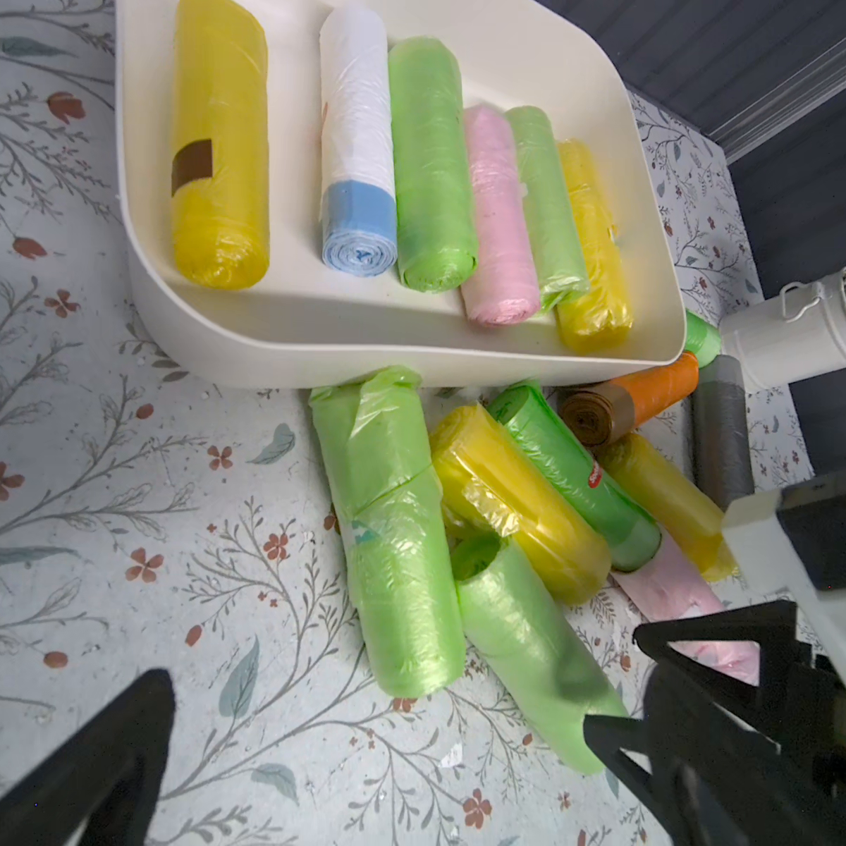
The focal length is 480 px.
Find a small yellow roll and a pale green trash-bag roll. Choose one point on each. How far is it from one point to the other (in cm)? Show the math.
Small yellow roll: at (219, 118), depth ≈ 21.9 cm
Pale green trash-bag roll: at (370, 418), depth ≈ 23.5 cm
Offset across the image ≈ 14.7 cm
Depth offset = 23.5 - 21.9 = 1.6 cm
Straight-line distance = √(offset across the image² + depth offset²) = √(14.7² + 1.6²) = 14.8 cm
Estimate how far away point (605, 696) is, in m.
0.265
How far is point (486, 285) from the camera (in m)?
0.306
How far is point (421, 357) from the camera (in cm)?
21.9
